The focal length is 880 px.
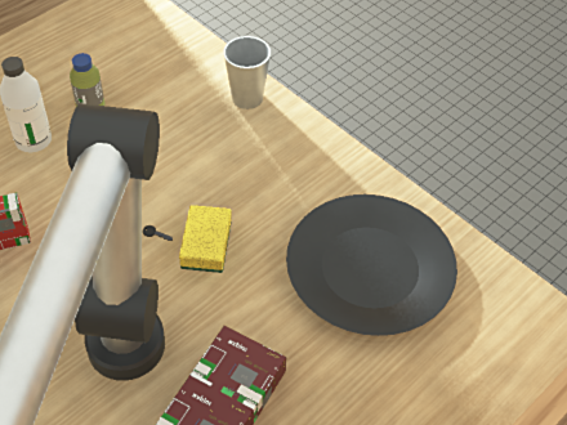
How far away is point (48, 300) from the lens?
828 mm

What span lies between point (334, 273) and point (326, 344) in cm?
10.9

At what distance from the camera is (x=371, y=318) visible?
3.866 ft

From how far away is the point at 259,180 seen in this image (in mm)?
1333

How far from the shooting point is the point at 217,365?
1098mm

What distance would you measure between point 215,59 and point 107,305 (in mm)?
595

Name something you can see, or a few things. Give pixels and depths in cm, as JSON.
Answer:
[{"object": "plate", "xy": [371, 264], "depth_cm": 124.0}, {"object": "cup", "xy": [246, 79], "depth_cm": 136.0}, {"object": "box", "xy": [217, 407], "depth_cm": 106.4}]

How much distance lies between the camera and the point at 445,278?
121.5 cm

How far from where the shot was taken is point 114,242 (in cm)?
99.5

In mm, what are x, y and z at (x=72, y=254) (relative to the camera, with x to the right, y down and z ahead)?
(-206, 41, 857)

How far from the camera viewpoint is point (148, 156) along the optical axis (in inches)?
37.52

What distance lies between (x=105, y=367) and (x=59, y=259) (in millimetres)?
291

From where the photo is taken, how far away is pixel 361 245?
4.132 feet

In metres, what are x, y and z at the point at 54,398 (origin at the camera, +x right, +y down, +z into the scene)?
(-0.287, 0.233, 1.108)
